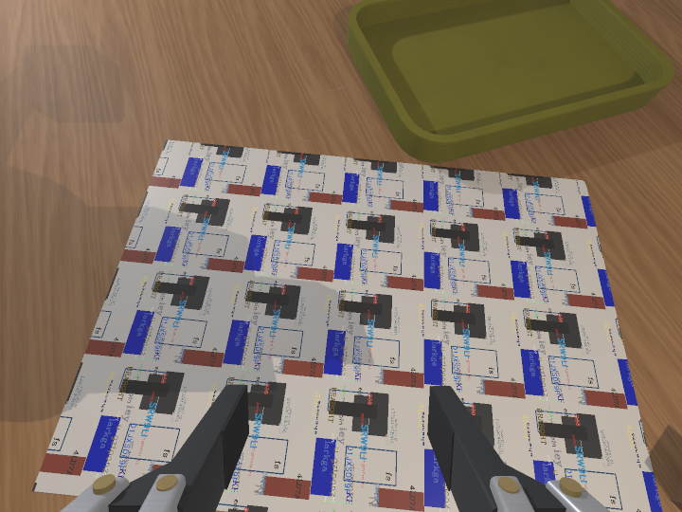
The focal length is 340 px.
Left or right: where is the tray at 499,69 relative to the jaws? right
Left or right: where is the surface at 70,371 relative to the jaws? left
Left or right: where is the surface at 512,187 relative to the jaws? right
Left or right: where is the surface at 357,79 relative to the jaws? right
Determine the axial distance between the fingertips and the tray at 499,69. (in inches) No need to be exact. 7in
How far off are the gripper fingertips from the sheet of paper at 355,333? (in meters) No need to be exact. 0.06m
